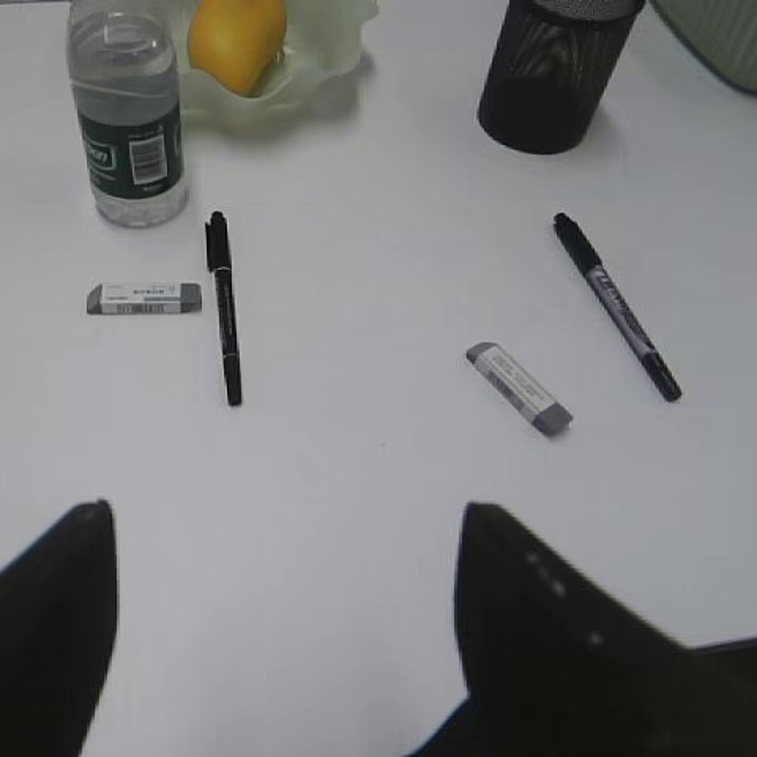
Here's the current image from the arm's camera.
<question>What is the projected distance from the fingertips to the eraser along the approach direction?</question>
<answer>About 32.3 centimetres</answer>
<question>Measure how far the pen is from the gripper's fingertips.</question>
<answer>About 32.8 centimetres</answer>
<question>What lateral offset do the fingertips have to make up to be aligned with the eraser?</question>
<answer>Left by 7.6 centimetres</answer>
